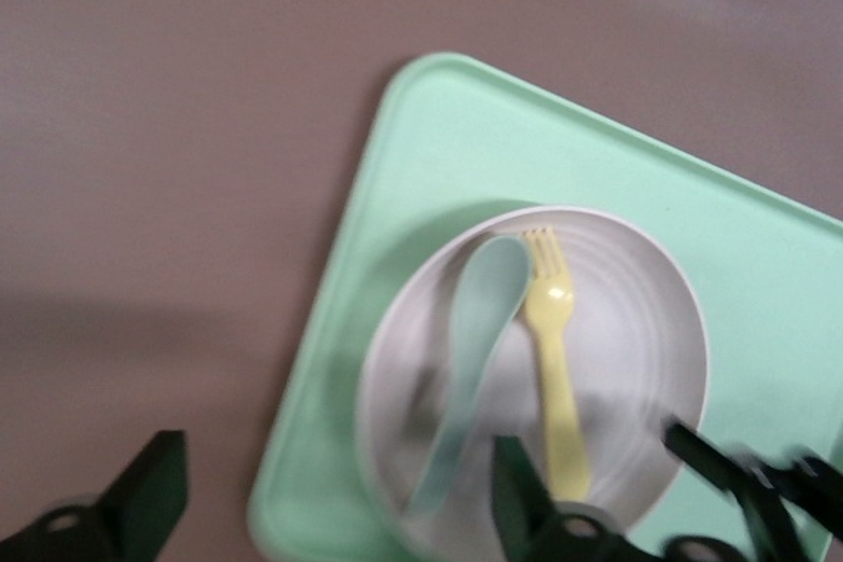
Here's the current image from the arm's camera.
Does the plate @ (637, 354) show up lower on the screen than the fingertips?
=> No.
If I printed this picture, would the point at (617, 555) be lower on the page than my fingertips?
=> Yes.
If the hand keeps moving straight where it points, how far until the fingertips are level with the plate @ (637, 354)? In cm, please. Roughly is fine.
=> The plate @ (637, 354): 14 centimeters.
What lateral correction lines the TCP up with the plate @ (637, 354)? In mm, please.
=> Estimate: 150 millimeters to the right.
